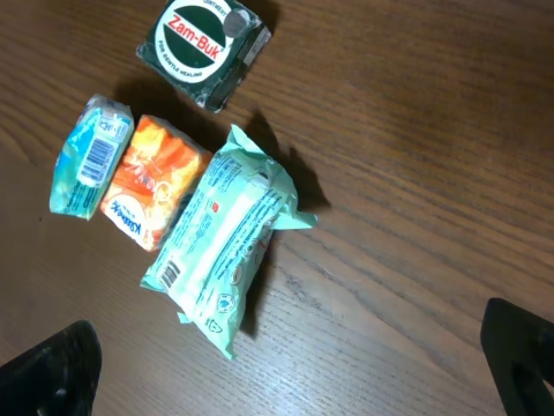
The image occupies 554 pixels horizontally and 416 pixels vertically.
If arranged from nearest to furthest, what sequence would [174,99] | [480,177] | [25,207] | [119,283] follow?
[480,177]
[174,99]
[119,283]
[25,207]

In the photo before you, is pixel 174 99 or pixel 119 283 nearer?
pixel 174 99

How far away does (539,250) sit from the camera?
0.625 feet

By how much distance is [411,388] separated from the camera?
0.213m

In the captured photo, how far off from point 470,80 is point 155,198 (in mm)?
193

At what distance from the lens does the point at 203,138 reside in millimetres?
255

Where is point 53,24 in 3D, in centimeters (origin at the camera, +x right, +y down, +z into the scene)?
(-18.0, -14.7, 29.9)

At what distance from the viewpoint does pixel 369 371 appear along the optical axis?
0.725ft

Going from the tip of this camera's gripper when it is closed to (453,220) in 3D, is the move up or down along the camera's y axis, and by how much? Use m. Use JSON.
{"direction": "up", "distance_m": 0.028}

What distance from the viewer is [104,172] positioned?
9.37 inches

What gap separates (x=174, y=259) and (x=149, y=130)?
0.083m

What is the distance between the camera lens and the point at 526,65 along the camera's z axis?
0.624 ft

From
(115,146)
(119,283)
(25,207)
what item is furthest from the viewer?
(25,207)

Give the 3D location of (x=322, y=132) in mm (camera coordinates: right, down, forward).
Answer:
(28, -46, 227)

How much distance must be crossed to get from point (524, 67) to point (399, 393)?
0.190m

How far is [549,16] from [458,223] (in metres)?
0.113

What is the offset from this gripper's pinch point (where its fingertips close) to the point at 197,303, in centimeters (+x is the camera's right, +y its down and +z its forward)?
(-4.7, 2.1, 12.5)

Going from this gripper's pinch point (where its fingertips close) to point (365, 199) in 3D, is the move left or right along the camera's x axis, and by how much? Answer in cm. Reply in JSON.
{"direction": "right", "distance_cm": 5.1}

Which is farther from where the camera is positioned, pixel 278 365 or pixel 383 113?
pixel 278 365

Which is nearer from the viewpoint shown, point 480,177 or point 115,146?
point 480,177

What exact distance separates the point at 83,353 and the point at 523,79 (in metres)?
0.225

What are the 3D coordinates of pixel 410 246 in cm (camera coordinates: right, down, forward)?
(7.6, 2.2, 21.2)

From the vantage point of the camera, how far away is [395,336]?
21.6cm

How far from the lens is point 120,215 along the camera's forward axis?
0.804 ft

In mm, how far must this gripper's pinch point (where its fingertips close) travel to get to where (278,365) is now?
160

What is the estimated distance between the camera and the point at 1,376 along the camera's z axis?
6.8 cm

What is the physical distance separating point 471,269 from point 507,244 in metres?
0.022
